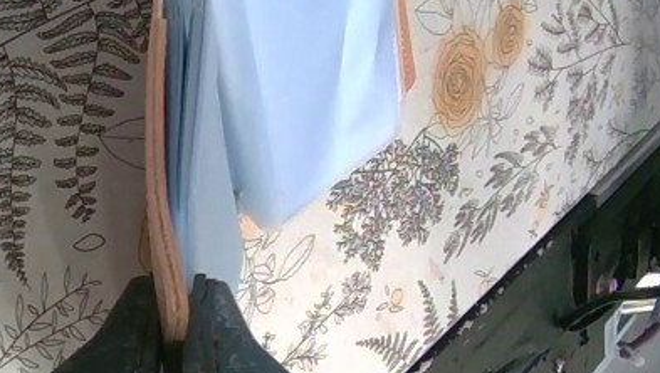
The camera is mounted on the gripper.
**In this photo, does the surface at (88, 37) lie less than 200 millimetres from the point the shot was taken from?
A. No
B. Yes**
B

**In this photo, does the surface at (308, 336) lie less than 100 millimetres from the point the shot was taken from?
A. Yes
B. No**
B

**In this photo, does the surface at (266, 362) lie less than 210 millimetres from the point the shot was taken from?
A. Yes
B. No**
A

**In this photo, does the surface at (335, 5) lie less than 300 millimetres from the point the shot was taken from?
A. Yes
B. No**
A

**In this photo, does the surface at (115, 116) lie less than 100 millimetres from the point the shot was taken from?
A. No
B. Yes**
A

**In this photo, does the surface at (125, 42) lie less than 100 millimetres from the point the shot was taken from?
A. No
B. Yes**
A

